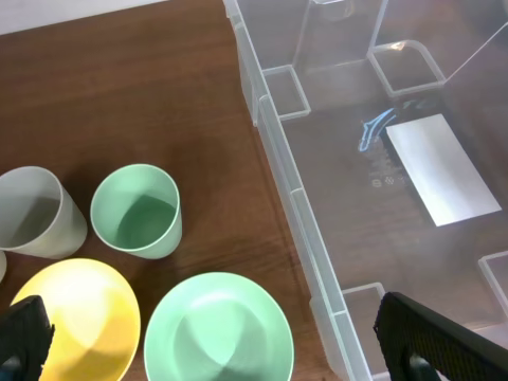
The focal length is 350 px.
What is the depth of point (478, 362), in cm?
6.1
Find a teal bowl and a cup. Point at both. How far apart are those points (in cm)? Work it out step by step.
Teal bowl: pixel (219, 339), depth ~ 32.0 cm
Cup: pixel (137, 223), depth ~ 36.6 cm
Offset across the image ~ 13.5 cm
Depth offset = 36.6 - 32.0 = 4.6 cm
Distance = sqrt(offset across the image**2 + depth offset**2) = sqrt(13.5**2 + 4.6**2) = 14.3 cm
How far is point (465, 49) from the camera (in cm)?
38.7
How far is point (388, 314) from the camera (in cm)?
9.0
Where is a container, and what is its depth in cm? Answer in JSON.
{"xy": [381, 78], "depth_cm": 42.7}
